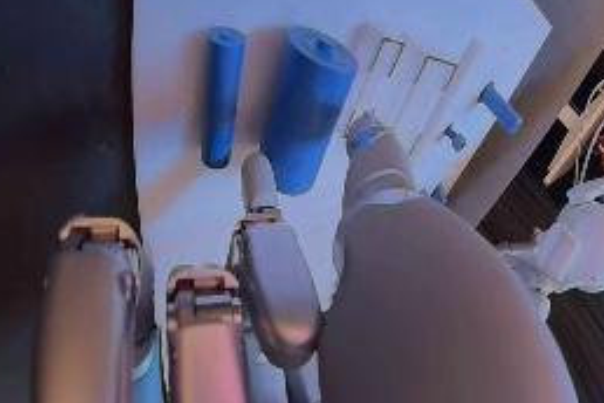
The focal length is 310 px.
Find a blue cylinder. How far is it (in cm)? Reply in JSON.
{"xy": [317, 71], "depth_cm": 11.8}
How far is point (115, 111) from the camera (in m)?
0.104
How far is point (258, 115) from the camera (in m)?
0.150
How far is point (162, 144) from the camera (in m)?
0.124
